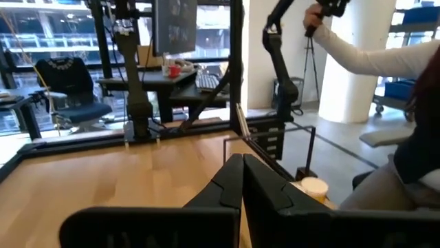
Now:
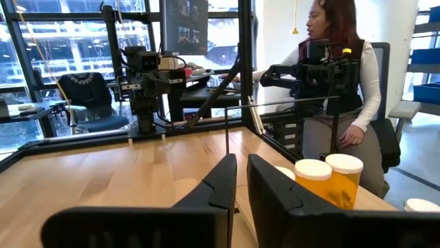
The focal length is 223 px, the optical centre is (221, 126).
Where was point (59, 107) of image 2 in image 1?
[39, 95]
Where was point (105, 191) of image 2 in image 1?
[113, 197]
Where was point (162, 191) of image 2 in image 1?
[165, 199]
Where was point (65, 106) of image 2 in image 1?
[45, 93]
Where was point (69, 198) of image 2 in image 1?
[81, 204]
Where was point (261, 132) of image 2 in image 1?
[248, 138]
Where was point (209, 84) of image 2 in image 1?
[197, 83]
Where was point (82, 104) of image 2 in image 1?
[61, 91]
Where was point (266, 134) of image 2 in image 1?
[252, 140]
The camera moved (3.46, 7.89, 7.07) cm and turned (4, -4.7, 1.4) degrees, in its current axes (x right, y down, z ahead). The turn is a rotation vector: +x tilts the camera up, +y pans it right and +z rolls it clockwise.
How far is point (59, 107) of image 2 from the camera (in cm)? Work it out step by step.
Same point in image 1: (39, 95)
Lens distortion: small
With the camera's turn undone = (39, 95) rotated by (-4, 4.7, -1.4) degrees = (68, 116)
Parallax in x = 68 - 59 = 9 px, too small to triangulate
Depth by eye ≈ 204.7 cm
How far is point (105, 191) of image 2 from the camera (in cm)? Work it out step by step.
Same point in image 1: (113, 197)
Lens distortion: small
With the camera's turn undone = (113, 197) rotated by (-4, 4.7, -1.4) degrees = (134, 214)
Parallax in x = 134 - 105 = 29 px
Pixels from centre = 134 - 221 = -87 px
Depth = (focal length × move right - pixels from centre × move ahead) / parallax = (223 × 3.46 - (-87) × 7.07) / 29 = (771.58 - (-615.09)) / 29 = 1386.67 / 29 = 47.8 cm
